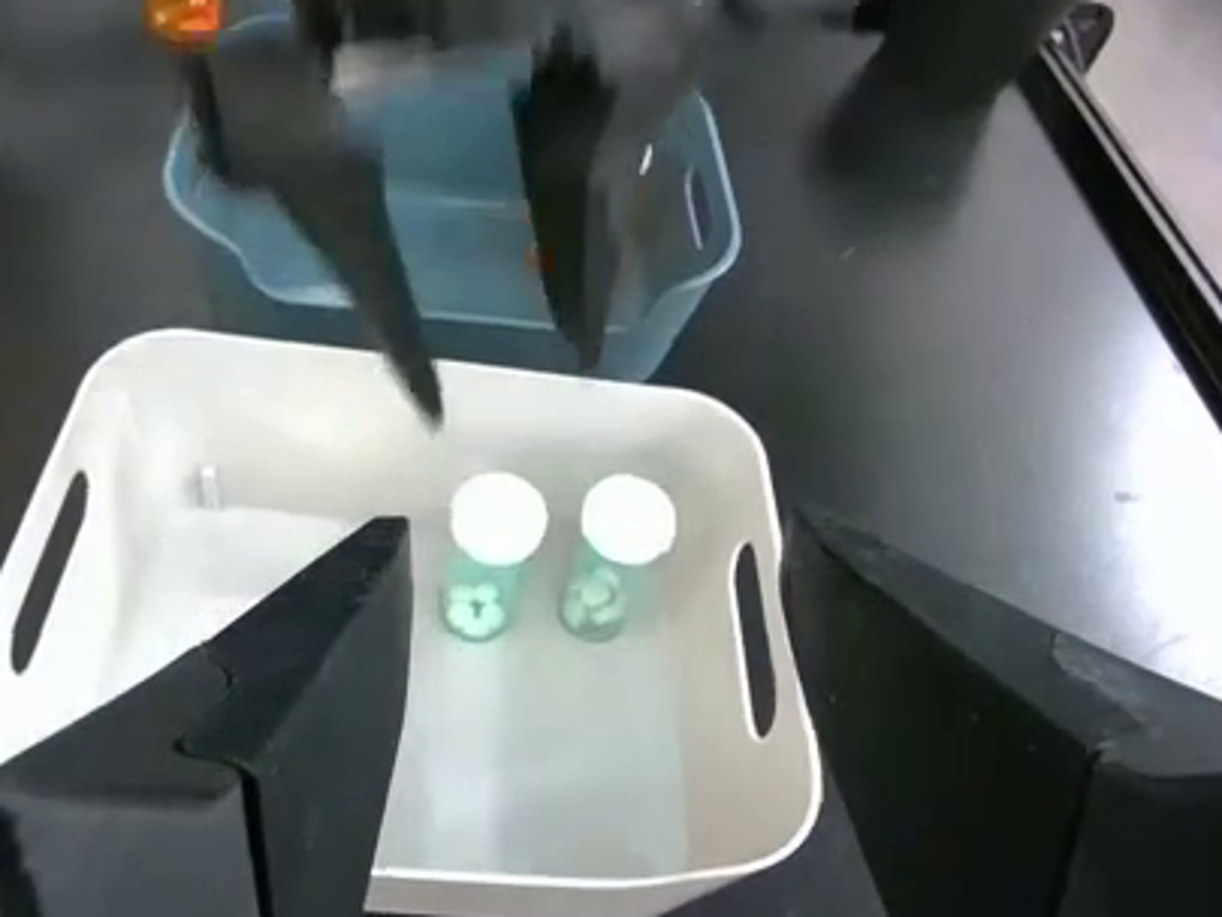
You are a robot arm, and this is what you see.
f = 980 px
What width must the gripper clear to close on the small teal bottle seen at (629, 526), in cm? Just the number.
2.2

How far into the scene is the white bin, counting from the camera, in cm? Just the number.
28.7

